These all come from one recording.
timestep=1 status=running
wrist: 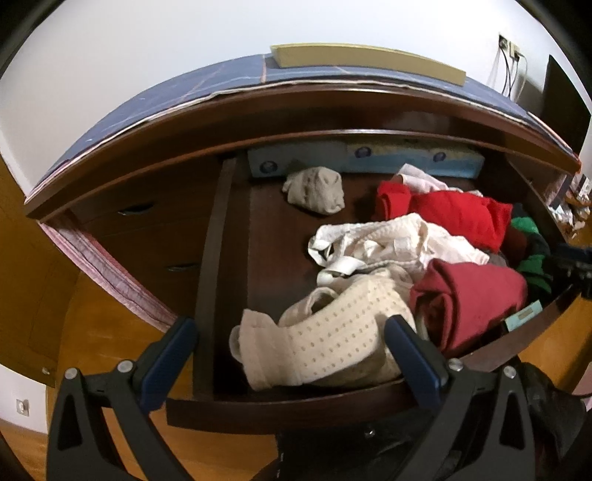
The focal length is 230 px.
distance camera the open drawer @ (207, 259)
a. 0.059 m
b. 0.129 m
b. 0.129 m
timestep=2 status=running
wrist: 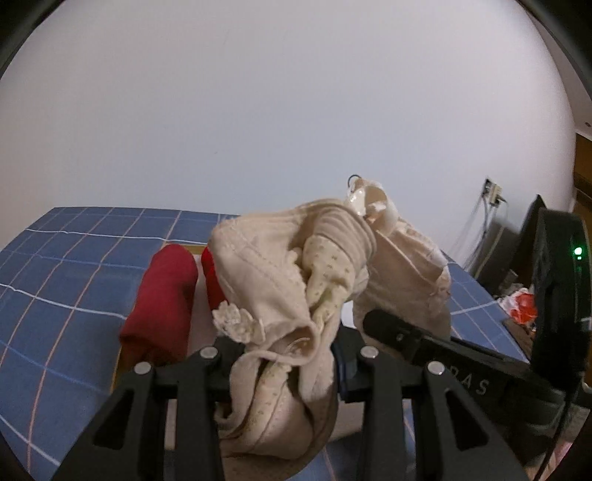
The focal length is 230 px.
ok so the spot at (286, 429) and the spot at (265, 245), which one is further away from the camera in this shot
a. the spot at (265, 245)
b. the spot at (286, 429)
a. the spot at (265, 245)
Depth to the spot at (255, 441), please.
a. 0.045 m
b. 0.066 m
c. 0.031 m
b. 0.066 m
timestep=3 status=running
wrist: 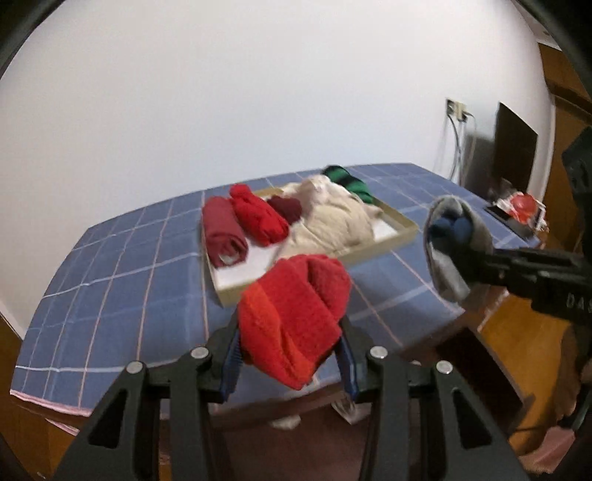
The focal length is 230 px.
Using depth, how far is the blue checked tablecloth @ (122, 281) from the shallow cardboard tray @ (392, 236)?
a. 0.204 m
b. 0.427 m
b. 0.427 m
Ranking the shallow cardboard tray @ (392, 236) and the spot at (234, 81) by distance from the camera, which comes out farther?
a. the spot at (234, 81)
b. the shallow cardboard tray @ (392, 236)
a. the spot at (234, 81)
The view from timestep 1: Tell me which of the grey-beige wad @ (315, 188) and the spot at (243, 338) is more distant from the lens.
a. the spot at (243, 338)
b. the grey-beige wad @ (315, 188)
b. the grey-beige wad @ (315, 188)
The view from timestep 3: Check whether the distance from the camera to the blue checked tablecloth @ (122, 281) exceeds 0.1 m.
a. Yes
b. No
a. Yes
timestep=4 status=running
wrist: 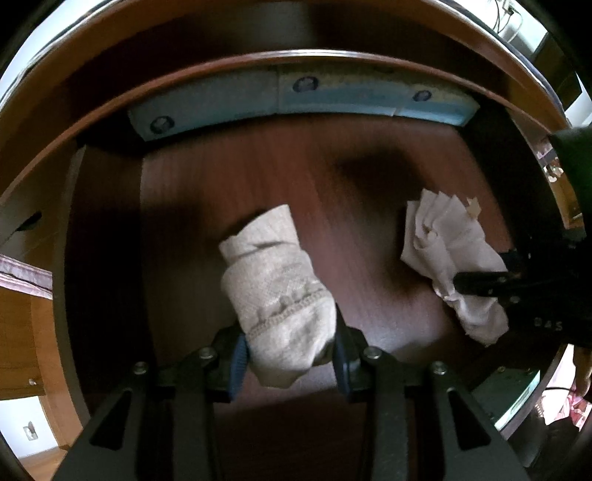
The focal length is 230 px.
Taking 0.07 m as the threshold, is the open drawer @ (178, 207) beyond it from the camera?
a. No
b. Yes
b. Yes
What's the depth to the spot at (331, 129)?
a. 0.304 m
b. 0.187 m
b. 0.187 m
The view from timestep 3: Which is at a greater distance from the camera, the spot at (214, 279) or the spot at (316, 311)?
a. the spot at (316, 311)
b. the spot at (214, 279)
b. the spot at (214, 279)
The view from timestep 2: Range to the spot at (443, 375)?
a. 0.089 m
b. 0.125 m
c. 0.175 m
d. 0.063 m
d. 0.063 m
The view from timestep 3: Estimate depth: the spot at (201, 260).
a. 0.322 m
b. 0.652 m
a. 0.322 m
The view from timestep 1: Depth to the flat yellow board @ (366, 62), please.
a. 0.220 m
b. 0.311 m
a. 0.220 m
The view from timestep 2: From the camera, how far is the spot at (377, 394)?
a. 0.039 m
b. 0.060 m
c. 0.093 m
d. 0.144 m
b. 0.060 m
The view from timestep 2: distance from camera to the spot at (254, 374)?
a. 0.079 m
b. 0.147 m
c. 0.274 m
a. 0.079 m
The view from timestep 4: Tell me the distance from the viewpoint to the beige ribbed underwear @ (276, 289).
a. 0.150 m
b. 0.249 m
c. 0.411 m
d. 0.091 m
d. 0.091 m
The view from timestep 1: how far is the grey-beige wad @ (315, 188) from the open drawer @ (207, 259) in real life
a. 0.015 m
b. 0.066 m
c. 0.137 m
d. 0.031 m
c. 0.137 m
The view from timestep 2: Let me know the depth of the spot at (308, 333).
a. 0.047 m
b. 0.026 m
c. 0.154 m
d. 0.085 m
d. 0.085 m
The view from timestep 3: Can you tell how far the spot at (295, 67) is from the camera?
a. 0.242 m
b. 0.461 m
b. 0.461 m
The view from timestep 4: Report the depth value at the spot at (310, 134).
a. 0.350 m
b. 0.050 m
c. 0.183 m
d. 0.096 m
c. 0.183 m
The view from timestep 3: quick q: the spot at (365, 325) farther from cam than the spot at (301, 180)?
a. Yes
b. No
b. No
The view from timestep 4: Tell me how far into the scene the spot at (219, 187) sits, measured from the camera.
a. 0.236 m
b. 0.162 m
b. 0.162 m
